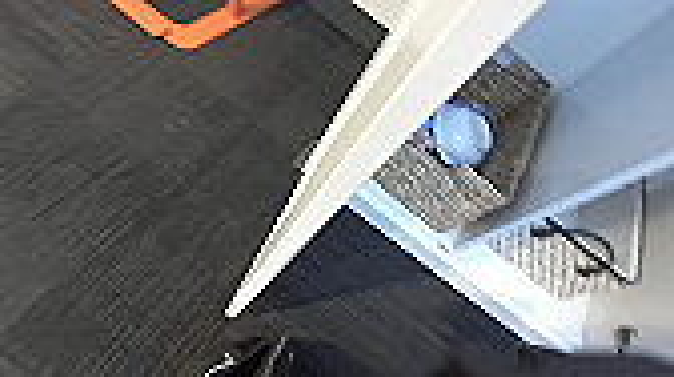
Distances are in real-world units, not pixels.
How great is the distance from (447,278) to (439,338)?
14.5 centimetres

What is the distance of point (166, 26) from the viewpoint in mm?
889

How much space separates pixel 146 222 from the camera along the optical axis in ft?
2.283

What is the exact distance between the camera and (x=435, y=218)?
782mm

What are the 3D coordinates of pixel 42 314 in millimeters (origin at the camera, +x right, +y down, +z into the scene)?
(-469, 188, 579)

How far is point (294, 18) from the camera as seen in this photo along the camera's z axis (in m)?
1.073

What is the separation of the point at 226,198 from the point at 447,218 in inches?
18.69

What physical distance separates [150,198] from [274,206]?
253 millimetres

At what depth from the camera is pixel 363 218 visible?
0.888 meters

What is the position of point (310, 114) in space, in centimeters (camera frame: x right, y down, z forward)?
(-5.6, -22.3, 95.1)

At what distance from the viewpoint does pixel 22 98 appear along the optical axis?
69.6 cm

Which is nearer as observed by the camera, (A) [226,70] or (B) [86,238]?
(B) [86,238]

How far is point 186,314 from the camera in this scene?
0.662 metres

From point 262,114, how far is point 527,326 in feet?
2.722

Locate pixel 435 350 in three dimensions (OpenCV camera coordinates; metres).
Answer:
(0.236, 0.348, 0.821)

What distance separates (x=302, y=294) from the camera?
0.760 m

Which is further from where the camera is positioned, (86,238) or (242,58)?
(242,58)

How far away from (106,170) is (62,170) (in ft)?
0.233

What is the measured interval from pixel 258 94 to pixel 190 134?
0.211 metres

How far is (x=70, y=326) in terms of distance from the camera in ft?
1.937
